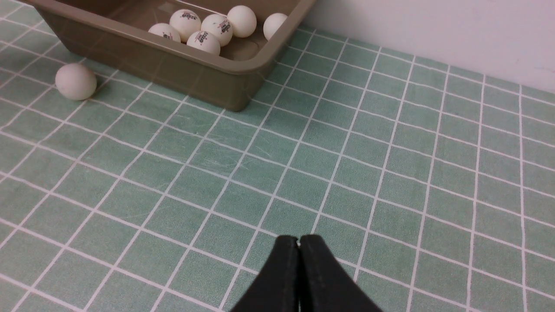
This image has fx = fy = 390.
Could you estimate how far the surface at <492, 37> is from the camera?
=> Roughly 20.0 inches.
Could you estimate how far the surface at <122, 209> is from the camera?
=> Roughly 14.4 inches.
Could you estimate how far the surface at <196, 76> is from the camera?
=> Roughly 16.5 inches.
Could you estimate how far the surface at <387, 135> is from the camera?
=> Roughly 18.0 inches.
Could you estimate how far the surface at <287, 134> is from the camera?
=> Roughly 17.5 inches.
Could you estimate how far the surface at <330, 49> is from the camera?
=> Roughly 21.8 inches.
